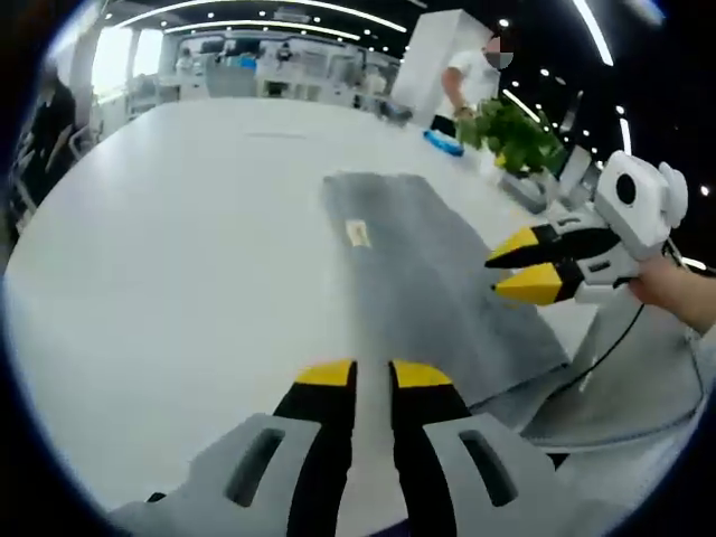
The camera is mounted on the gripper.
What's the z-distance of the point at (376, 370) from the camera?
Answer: Somewhere near 147 millimeters.
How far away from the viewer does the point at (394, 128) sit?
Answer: That's 866 millimeters.
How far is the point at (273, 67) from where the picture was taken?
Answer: I'd say 1995 millimeters.
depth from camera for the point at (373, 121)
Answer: Around 864 millimeters.
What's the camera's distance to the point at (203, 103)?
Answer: Maybe 651 millimeters.
